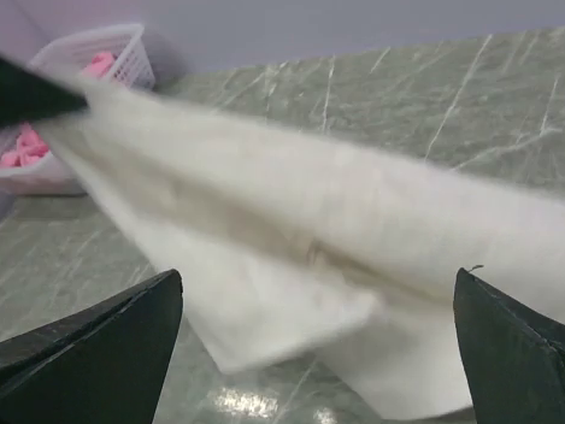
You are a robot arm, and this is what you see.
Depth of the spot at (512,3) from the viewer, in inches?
The depth is 24.1in.
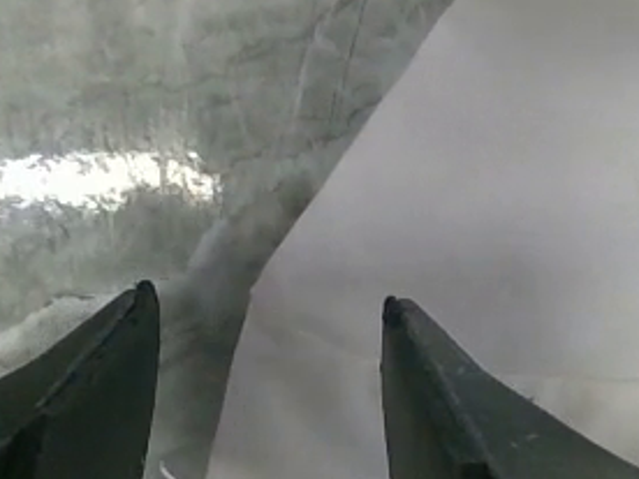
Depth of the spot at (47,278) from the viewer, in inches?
The depth is 6.7in.
